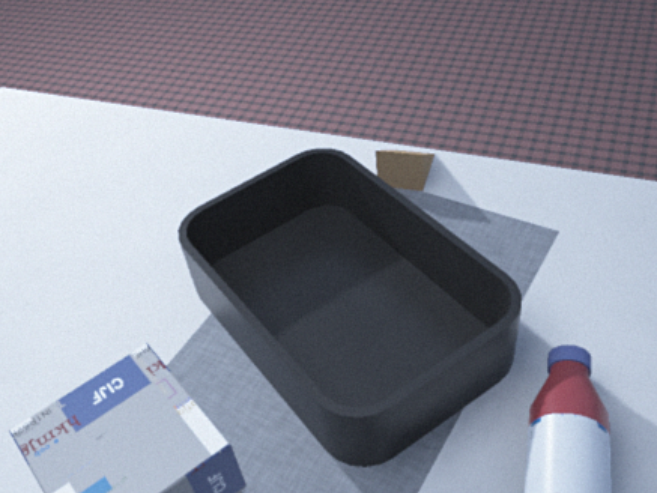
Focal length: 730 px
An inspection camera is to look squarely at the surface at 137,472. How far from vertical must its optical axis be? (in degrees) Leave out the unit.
0

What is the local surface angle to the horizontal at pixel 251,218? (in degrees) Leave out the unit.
90

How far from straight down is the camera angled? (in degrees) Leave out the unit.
45

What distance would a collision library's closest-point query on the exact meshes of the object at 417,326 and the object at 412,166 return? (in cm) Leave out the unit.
4.0

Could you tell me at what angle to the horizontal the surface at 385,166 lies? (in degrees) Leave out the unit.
90

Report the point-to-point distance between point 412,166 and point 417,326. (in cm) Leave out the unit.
17.6

